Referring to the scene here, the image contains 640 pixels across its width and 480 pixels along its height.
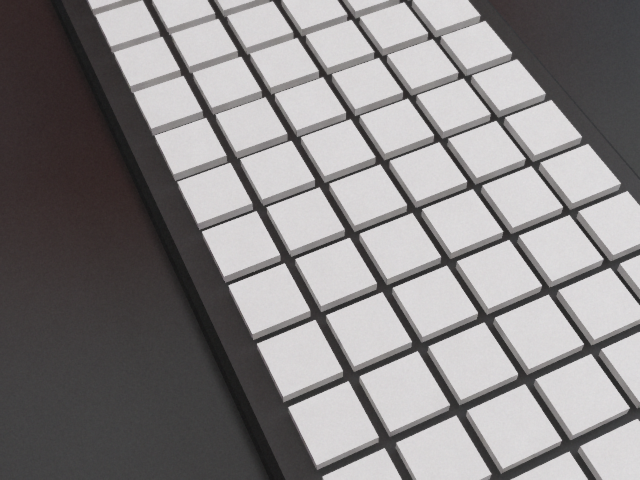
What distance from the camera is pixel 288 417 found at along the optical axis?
0.229 metres

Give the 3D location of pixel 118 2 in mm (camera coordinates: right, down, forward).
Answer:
(-66, -77, 311)

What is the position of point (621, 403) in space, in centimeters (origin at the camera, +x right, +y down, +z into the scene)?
(7.2, 3.9, 22.7)

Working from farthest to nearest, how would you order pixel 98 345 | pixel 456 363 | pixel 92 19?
pixel 92 19 → pixel 98 345 → pixel 456 363

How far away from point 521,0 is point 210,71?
0.383 feet

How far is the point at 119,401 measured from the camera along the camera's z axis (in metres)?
0.247

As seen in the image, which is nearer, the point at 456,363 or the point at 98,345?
the point at 456,363

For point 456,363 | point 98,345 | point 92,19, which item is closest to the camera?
point 456,363

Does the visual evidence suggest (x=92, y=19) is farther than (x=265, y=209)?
Yes

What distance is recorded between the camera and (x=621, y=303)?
243 mm

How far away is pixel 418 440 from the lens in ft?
0.729

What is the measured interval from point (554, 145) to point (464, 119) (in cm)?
2.7

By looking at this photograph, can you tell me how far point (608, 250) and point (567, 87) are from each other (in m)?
0.077

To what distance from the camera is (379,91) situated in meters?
0.286

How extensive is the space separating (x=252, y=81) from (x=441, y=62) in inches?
2.29

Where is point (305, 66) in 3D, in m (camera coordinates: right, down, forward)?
(-0.004, -0.053, 0.293)

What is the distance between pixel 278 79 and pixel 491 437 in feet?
0.418

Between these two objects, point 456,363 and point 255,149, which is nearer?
point 456,363

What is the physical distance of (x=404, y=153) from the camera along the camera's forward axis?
276mm

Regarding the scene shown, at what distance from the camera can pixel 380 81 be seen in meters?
0.289

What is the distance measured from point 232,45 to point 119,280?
83 millimetres

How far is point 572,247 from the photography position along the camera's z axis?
253 mm

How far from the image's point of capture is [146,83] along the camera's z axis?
291 millimetres
